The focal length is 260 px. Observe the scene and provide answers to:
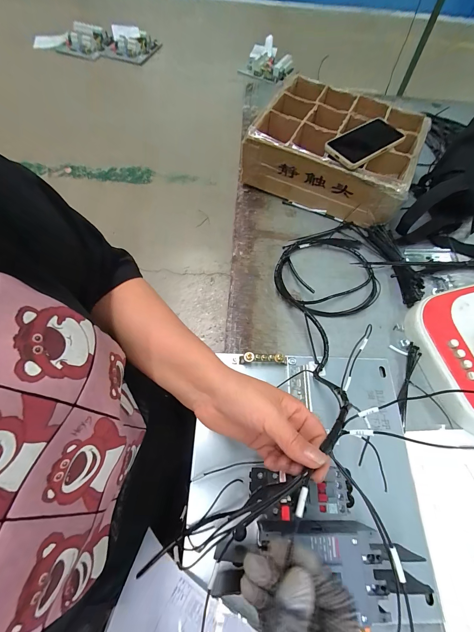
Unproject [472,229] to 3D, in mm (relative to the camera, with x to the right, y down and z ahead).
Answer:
(507, -180, 538)

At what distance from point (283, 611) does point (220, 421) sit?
0.441 feet

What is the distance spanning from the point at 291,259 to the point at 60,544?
0.495m

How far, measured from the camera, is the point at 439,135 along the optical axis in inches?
29.64

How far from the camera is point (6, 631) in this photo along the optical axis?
13.8 centimetres

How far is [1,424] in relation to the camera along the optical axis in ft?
0.474

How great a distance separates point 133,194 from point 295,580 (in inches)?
66.60

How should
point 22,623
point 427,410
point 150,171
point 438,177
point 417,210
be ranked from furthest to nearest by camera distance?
point 150,171 → point 438,177 → point 417,210 → point 427,410 → point 22,623

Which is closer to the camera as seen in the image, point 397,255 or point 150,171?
point 397,255

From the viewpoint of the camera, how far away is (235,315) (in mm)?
467

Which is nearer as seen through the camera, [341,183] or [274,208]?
[341,183]

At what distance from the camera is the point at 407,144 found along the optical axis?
1.836ft

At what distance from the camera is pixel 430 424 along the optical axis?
36.9cm

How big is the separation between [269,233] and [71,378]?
475 mm

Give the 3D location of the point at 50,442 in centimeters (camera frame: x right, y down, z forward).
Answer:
(-11.9, 8.3, 17.1)

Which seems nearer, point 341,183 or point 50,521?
point 50,521

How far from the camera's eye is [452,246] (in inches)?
21.39

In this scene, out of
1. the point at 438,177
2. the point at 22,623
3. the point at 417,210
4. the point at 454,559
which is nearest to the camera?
the point at 22,623

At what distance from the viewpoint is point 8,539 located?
0.486ft

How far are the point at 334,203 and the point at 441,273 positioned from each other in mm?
261

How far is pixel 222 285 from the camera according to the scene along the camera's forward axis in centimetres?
125.2

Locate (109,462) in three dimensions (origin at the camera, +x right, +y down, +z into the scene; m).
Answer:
(-0.102, 0.121, 0.209)

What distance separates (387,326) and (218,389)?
1.211 feet
